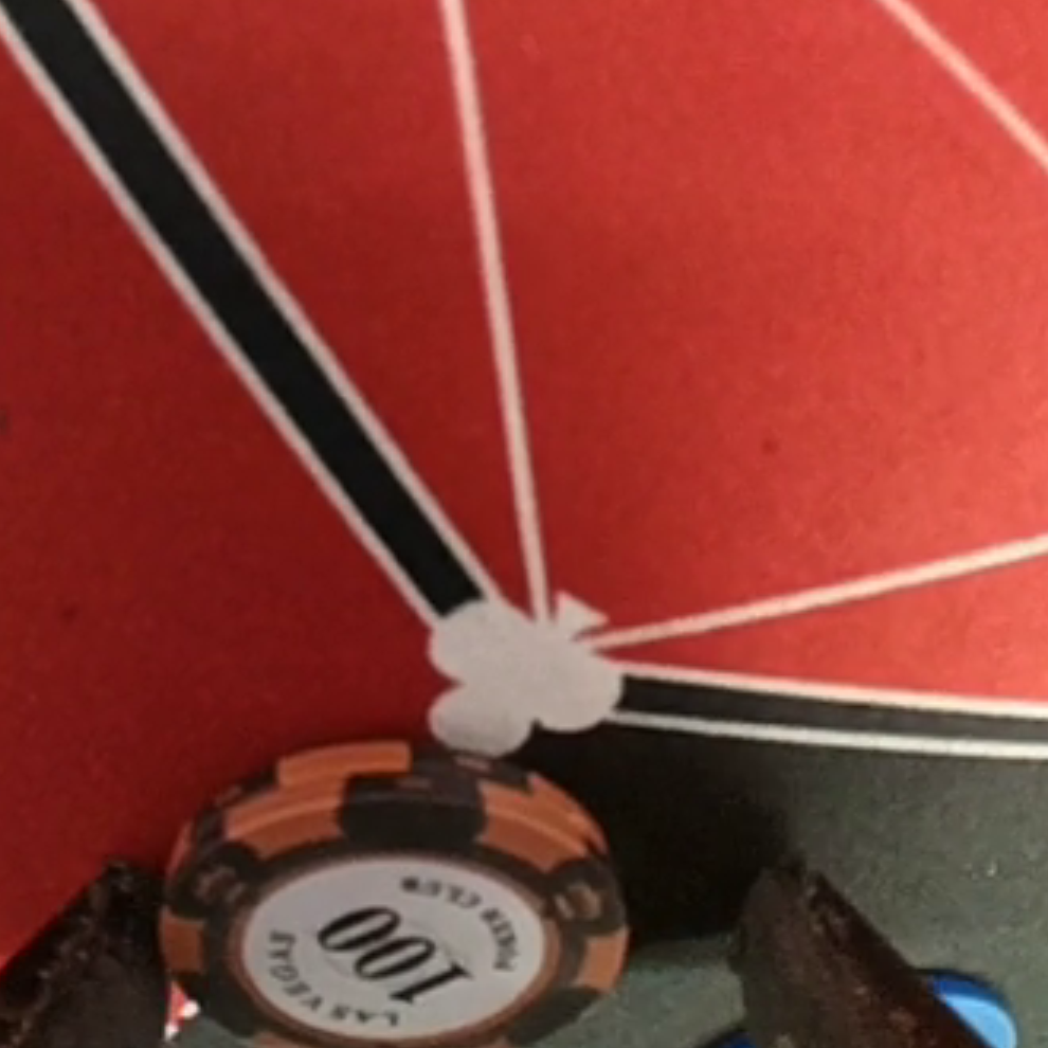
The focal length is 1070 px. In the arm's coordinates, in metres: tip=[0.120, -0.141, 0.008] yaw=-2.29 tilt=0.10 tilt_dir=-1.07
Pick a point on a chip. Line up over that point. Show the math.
Chip: pixel (382, 903)
Spot straight below the gripper: (453, 923)
Gap right in the picture ≈ -0.005 m
Gap up in the picture ≈ 0.017 m
Picture right, in the arm's axes = (cos(yaw), sin(yaw)) = (cos(-2.29), sin(-2.29)) = (-0.659, -0.752)
Picture up, in the arm's axes = (-sin(yaw), cos(yaw)) = (0.752, -0.659)
Move = gap right × picture right + gap up × picture up = -0.005 × (-0.659, -0.752) + 0.017 × (0.752, -0.659) = (0.016, -0.007) m
New position = tip + move = (0.120, -0.141) + (0.016, -0.007) = (0.136, -0.148) m
Length of the move = √(0.016² + (-0.007)²) = 0.017 m
Lined up to begin with (within 0.02 m)? 0.017 < 0.02, so yes
